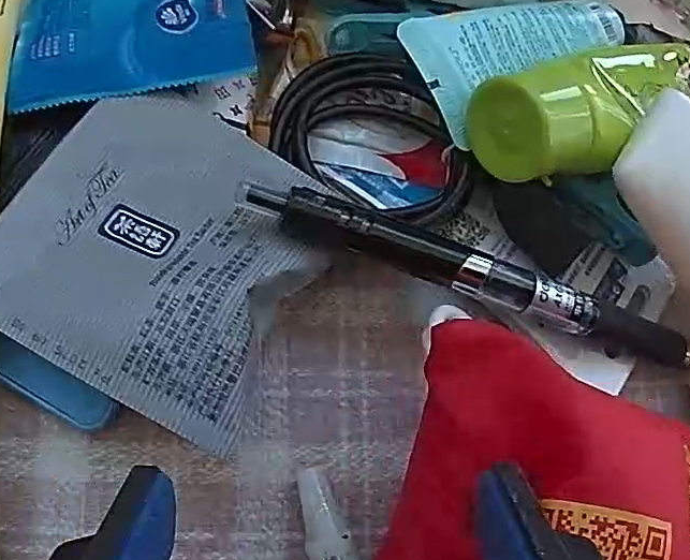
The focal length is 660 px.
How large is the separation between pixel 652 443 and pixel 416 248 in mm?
67

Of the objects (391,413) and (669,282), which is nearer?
(391,413)

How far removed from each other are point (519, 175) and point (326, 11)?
77 millimetres

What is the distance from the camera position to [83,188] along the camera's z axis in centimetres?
14.5

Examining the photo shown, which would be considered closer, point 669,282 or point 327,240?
point 327,240

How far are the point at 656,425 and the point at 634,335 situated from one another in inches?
1.56

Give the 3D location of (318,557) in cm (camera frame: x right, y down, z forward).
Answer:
(-0.6, 6.4, 14.3)

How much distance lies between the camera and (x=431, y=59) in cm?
15.9

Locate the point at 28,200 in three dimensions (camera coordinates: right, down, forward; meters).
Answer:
(-0.073, -0.019, 0.139)

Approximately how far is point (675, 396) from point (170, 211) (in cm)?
15.0

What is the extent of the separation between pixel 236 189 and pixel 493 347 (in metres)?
0.07

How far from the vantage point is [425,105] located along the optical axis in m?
0.18

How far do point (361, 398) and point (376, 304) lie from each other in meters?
0.03

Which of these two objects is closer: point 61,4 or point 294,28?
point 61,4

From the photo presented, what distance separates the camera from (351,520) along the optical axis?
148 mm

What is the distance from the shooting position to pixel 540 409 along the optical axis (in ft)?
0.39

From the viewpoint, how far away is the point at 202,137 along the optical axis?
0.511ft

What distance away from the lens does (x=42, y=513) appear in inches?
5.22

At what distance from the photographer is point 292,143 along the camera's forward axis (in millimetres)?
167

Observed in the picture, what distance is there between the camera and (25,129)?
15.2 cm

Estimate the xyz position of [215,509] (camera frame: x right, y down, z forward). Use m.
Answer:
(-0.029, 0.052, 0.142)
